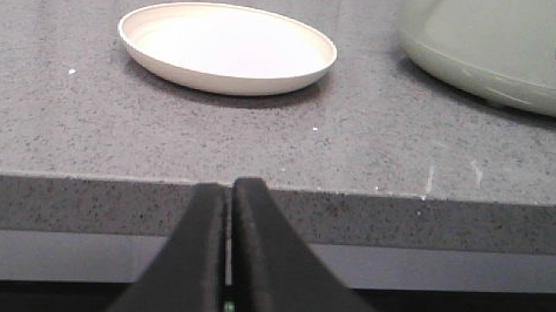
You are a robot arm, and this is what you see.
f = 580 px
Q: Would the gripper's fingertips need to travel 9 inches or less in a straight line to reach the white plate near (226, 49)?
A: no
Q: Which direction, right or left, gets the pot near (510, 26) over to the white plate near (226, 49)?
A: left
